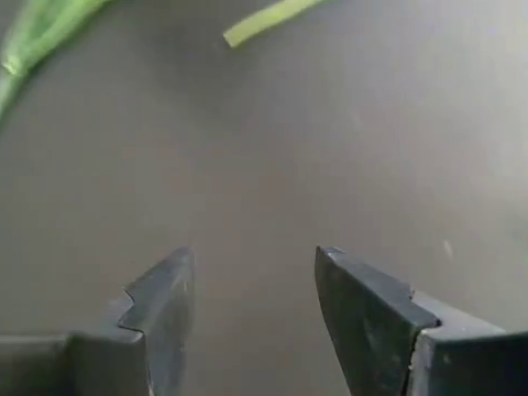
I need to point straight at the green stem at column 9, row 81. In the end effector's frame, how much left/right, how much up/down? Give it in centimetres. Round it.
It's 17 centimetres left and 4 centimetres up in the gripper's frame.
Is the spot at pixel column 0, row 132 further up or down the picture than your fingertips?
In the picture, the spot at pixel column 0, row 132 appears further up.
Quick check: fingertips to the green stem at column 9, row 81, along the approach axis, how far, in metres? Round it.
Around 0.18 metres to go.
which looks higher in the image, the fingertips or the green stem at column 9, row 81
In the image, the green stem at column 9, row 81 appears higher than the fingertips.
